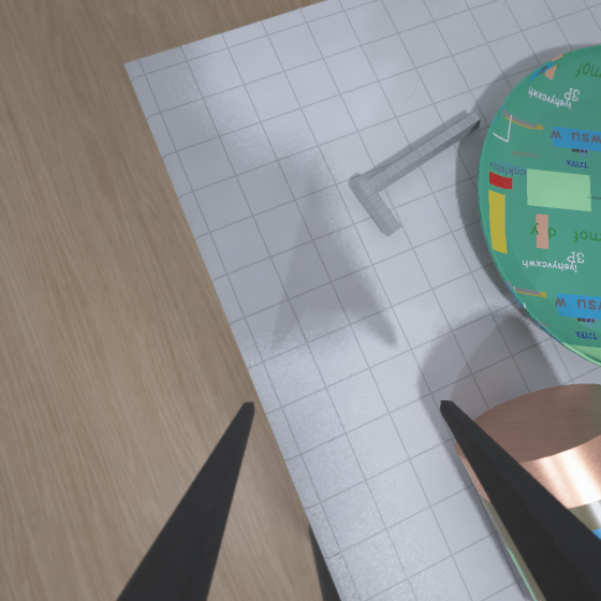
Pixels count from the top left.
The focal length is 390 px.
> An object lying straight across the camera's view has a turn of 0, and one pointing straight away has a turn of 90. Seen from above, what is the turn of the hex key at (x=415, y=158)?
~35 deg
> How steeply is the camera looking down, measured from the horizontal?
~81 deg
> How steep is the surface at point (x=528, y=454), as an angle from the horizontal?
~90 deg
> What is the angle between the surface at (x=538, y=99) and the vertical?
~64 deg
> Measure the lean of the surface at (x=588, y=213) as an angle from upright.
~90 deg
